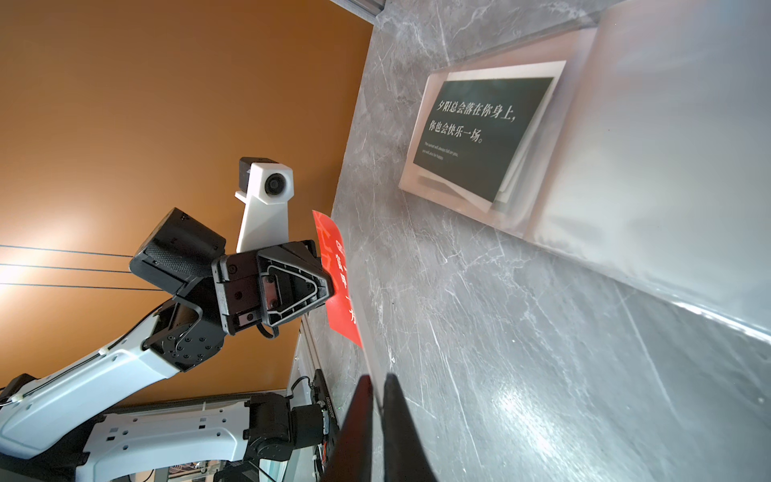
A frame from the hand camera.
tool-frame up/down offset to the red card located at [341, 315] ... down by 0.058 meters
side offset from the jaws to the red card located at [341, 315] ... left by 0.029 meters
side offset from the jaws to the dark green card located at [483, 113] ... right by 0.096 meters
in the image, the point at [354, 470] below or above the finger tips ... below
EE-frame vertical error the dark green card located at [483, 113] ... up by 0.071 meters
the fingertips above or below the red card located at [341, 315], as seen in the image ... below
